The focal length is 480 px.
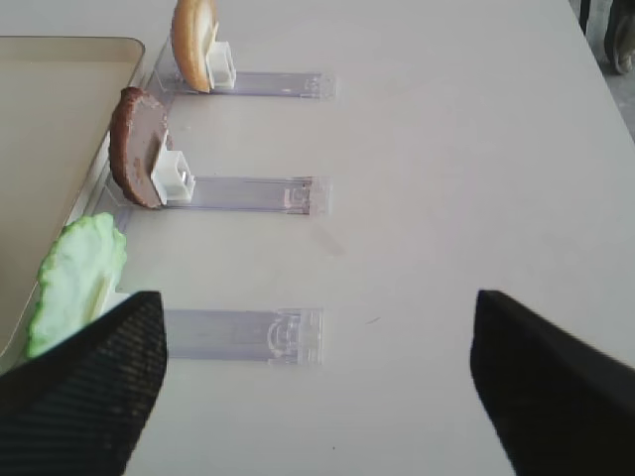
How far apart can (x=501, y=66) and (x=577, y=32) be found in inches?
4.66

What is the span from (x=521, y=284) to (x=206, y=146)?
294mm

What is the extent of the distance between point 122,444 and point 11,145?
1.468 feet

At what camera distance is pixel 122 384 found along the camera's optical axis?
0.322 feet

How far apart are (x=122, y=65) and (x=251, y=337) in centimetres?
35.2

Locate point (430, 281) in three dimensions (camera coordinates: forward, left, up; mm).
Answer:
(363, -82, -44)

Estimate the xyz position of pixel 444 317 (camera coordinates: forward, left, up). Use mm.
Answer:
(345, -88, -68)

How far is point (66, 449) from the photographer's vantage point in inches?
3.04

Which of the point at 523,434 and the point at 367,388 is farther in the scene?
the point at 367,388

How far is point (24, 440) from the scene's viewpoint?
0.066m

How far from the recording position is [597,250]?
1.235 feet

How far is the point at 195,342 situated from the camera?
337 mm

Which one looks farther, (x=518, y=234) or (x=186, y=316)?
(x=518, y=234)

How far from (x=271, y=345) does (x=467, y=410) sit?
0.439 ft

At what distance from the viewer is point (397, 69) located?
0.514m

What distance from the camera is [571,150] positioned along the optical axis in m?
0.440

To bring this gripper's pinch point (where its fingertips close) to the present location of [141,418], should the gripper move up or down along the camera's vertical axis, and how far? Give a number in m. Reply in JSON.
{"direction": "down", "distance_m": 0.019}

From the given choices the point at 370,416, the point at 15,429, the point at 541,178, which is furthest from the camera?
the point at 541,178

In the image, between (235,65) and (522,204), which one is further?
(235,65)

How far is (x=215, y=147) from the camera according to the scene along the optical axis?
1.476 ft

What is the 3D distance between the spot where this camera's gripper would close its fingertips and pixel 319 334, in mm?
223

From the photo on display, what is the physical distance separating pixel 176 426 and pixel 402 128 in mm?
316

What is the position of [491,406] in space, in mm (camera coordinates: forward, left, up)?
(112, -39, -42)

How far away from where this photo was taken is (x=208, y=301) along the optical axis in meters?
0.355

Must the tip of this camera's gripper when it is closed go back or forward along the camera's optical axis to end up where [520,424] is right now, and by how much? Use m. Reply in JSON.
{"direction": "back", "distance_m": 0.024}

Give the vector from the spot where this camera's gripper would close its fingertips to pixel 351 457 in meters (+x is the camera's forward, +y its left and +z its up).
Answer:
(0.170, -0.019, -0.116)

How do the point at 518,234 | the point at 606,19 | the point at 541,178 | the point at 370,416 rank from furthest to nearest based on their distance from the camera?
the point at 606,19, the point at 541,178, the point at 518,234, the point at 370,416
